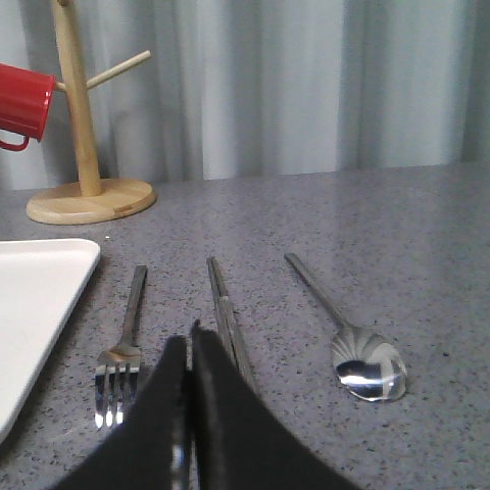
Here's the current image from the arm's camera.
To line the fork @ (119, 361) up with the gripper, the robot's other arm would have to move it in this image to the right.
The side of the image the slim silver utensil @ (231, 336) must move toward to reach the spoon @ (369, 366) is the right.
